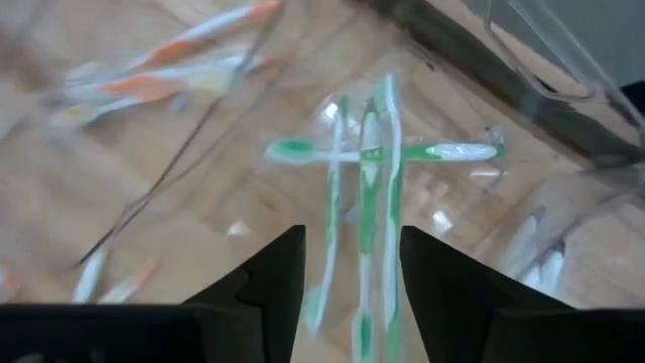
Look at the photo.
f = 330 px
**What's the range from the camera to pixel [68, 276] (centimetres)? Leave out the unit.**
29.0

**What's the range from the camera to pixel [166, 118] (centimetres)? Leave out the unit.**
27.8

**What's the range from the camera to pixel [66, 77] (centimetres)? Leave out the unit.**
28.2

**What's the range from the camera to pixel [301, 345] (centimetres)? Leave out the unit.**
28.0

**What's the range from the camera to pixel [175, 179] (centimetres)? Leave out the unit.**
28.1

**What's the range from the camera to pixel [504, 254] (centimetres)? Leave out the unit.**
26.6

